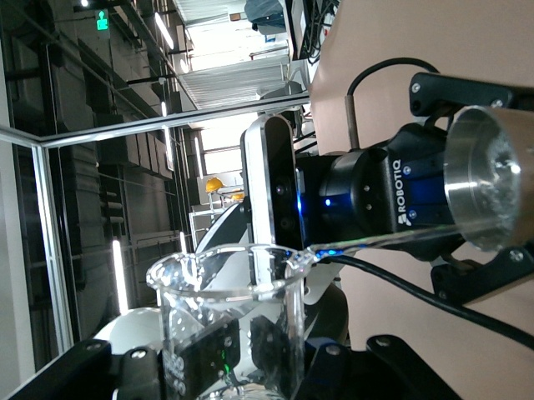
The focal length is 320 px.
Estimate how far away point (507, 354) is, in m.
0.381
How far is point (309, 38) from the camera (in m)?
1.040
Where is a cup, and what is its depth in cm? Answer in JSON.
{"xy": [232, 306], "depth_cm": 9.7}
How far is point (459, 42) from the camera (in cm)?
38.0
